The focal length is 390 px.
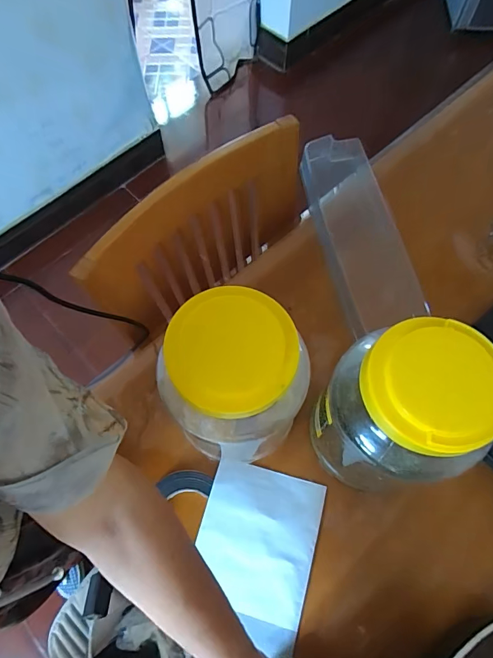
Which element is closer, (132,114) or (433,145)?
(433,145)

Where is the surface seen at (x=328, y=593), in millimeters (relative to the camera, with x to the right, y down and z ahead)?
(96, 311, 430)

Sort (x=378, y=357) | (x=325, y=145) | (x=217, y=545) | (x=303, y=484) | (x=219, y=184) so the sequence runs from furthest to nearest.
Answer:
(x=325, y=145) → (x=219, y=184) → (x=303, y=484) → (x=217, y=545) → (x=378, y=357)

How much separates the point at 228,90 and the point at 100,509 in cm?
233.6

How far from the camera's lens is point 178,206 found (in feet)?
1.951

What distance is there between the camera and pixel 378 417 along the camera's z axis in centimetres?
33.8

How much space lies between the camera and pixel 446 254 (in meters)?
0.722

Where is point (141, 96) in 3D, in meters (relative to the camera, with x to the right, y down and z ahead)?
(-0.413, -0.887, 1.622)

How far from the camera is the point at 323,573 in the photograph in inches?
17.20

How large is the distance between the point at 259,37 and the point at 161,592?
237.0cm

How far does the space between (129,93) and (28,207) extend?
0.578m

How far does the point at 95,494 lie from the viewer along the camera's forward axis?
0.288 metres

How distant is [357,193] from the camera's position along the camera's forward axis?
722 mm

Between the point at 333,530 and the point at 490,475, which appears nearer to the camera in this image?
the point at 333,530

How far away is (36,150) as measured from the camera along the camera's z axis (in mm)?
1437

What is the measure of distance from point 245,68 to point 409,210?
1.806 meters

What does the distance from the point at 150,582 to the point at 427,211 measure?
73.1 centimetres

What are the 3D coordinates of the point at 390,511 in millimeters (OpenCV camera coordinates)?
(183, 236, 483)

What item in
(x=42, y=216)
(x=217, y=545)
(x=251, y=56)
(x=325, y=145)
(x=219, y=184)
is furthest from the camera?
(x=251, y=56)

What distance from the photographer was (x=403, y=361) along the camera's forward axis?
33.9 centimetres

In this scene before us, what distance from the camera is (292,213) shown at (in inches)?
26.61

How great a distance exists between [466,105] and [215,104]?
71.81 inches
